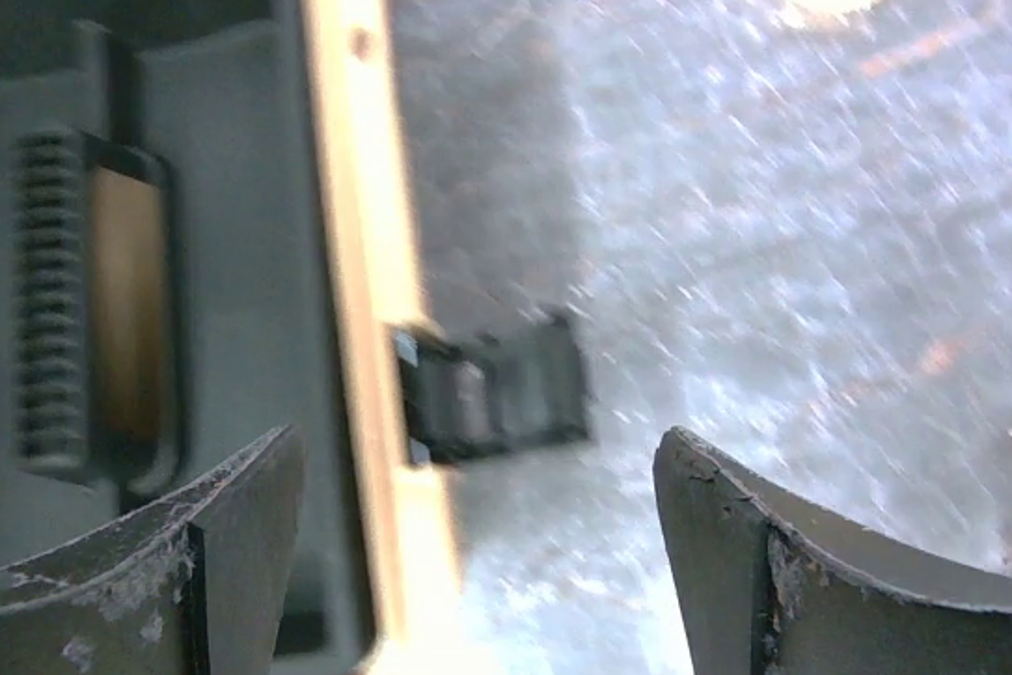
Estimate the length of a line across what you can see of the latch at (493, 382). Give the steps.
Real span ≈ 4.6 cm
Opposite edges: (487, 334), (502, 454)
Apparent span = √((502 - 487)² + (454 - 334)²) = 121 px
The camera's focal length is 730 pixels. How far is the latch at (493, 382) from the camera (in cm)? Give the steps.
Distance from the camera = focal length × real span / apparent span = 730 × 4.6 / 121 = 27.8 cm
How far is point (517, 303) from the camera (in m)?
0.42
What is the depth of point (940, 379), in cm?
38.2
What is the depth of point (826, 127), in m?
0.41
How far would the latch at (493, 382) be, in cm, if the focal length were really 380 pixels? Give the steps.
Distance from the camera = focal length × real span / apparent span = 380 × 4.6 / 121 = 14.4 cm
